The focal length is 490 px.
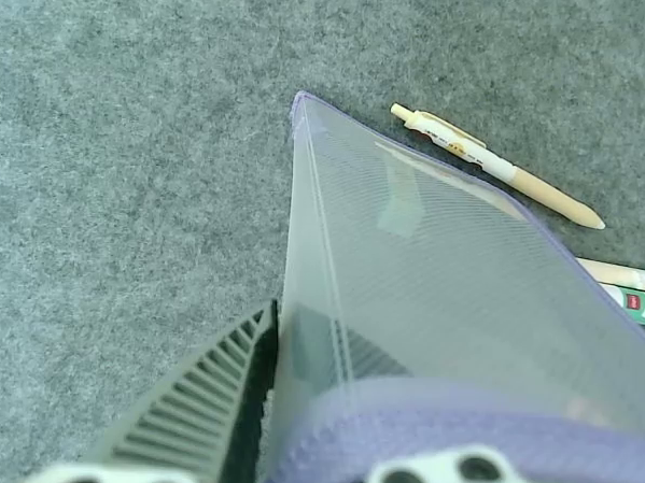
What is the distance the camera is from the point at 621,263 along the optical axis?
291 millimetres

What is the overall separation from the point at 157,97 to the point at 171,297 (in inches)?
3.96

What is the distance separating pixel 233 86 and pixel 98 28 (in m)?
0.067

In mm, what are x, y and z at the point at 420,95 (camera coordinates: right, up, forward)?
(52, 78, 260)

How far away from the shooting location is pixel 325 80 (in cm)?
25.1

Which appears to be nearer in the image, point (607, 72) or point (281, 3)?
point (281, 3)

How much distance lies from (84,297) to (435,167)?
0.192 m

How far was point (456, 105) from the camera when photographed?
0.867 feet

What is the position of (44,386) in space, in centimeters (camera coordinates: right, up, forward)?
(-14.1, -7.4, 24.7)

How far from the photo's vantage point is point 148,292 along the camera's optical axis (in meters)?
0.249

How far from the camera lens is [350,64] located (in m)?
0.252

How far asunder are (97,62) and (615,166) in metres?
0.284

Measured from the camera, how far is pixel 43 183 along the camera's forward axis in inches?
9.24

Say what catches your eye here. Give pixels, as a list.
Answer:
- pouch (438, 293)

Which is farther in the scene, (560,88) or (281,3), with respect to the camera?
(560,88)

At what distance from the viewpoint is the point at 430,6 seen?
25.6 cm

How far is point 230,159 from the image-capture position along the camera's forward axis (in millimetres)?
247
